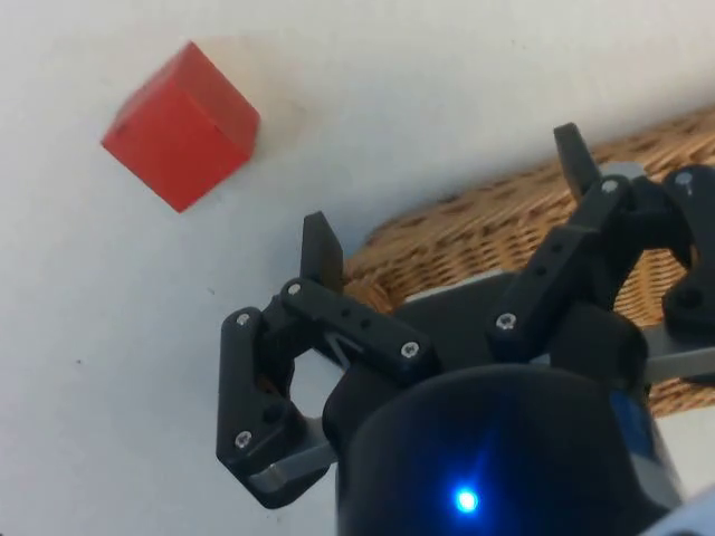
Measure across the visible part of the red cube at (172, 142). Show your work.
True size ~ 6.5 cm
Opposite edges: (138, 176), (232, 87)
Apparent size = sqrt((232 - 138)**2 + (176 - 87)**2) = 129 px
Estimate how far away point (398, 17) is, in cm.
32.8
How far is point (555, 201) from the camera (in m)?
0.317
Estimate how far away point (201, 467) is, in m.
0.534
